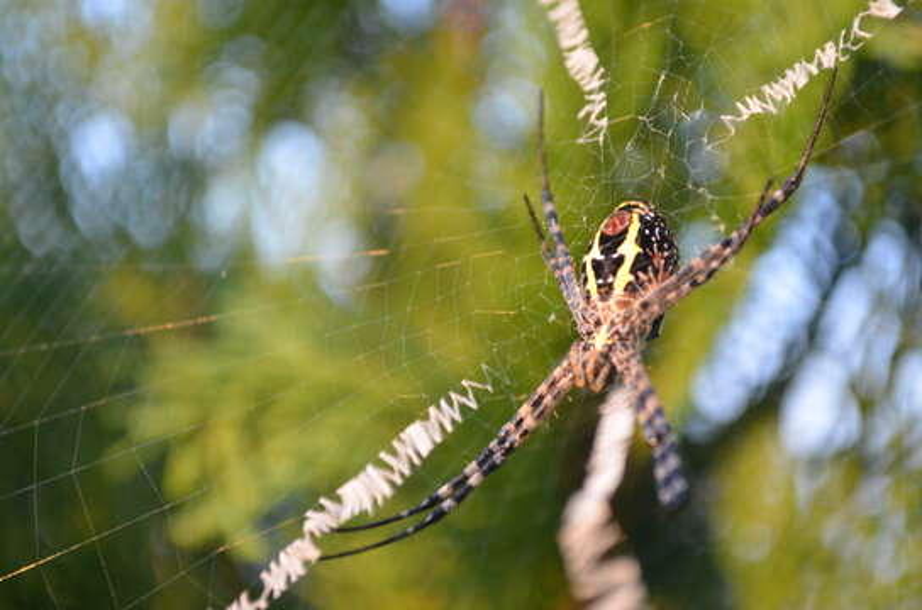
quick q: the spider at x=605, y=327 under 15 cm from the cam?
Yep
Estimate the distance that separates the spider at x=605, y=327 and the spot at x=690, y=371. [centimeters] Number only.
2.1
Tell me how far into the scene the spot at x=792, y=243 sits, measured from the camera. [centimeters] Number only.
10.0
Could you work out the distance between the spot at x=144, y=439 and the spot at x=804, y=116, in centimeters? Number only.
5.4
